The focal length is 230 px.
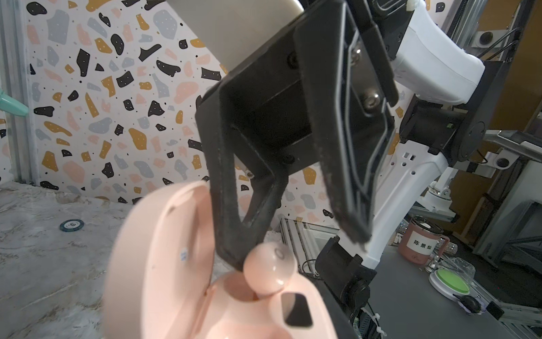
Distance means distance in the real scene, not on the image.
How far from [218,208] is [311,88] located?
51mm

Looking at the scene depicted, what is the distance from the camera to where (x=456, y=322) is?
52.3 cm

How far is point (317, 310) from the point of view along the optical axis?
6.6 cm

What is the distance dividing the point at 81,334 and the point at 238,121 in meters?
0.390

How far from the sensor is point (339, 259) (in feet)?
1.235

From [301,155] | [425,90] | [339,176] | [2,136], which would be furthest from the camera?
[2,136]

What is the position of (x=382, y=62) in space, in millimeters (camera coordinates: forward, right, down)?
(116, 56, -50)

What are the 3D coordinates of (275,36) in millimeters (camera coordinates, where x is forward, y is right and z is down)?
(108, 2, -59)

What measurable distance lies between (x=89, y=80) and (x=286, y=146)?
2.171 feet

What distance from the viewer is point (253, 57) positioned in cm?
11.2

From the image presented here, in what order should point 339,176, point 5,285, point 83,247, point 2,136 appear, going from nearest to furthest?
point 339,176 → point 5,285 → point 83,247 → point 2,136

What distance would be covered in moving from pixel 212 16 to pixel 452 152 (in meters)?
0.373

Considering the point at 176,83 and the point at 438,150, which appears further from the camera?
the point at 176,83

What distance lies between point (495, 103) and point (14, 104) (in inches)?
28.91

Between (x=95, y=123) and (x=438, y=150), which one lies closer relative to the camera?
(x=438, y=150)

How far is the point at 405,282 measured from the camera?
60.4 cm

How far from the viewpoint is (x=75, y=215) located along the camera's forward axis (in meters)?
0.501

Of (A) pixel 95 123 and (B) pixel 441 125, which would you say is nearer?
(B) pixel 441 125

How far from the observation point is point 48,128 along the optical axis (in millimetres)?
577

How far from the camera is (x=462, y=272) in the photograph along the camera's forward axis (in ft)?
2.135

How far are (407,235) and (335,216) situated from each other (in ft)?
2.546

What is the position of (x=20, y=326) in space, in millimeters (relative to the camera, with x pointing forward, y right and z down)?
(291, -342, 198)

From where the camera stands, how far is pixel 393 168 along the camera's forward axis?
368 millimetres
